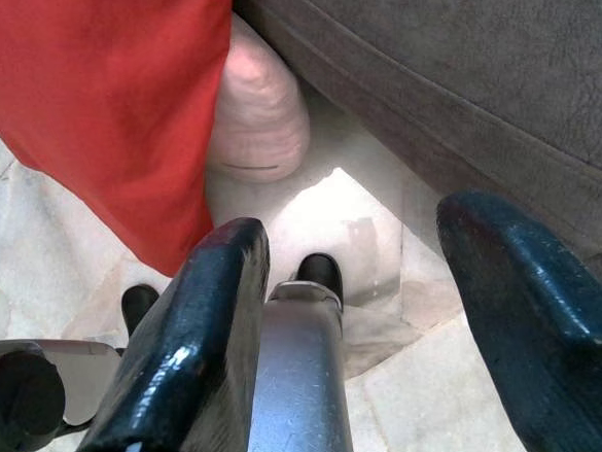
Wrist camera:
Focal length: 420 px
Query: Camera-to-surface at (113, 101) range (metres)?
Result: 0.299
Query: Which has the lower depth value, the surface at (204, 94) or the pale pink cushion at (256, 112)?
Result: surface at (204, 94)
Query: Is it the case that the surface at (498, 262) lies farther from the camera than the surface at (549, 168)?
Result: No
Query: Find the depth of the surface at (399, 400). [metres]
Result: 0.635
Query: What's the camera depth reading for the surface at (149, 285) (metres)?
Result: 0.679
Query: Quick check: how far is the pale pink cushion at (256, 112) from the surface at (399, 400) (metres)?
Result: 0.488
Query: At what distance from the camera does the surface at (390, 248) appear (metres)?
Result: 0.634
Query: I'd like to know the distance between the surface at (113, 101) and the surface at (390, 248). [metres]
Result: 0.451
